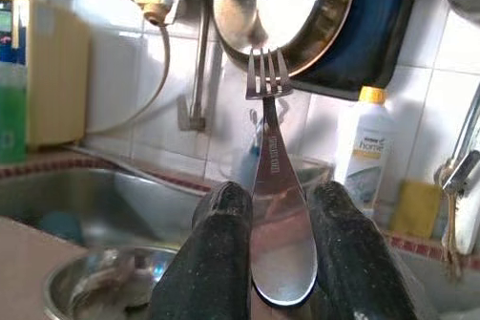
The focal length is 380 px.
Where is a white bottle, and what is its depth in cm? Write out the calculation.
Pixel: (365, 127)
Opposite edges: (338, 145), (388, 154)
Size in pixels = sqrt((388 - 338)**2 + (154 - 145)**2) = 51 px
True size ~ 7.5 cm
Depth = focal length * true size / size in pixels = 380 * 7.5 / 51 = 55.9 cm
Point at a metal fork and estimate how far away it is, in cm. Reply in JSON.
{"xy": [282, 245], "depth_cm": 9.3}
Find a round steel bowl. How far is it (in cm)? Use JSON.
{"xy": [289, 2], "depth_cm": 59.1}
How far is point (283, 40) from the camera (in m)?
0.607
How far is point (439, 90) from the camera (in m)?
0.614
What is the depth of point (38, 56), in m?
0.703
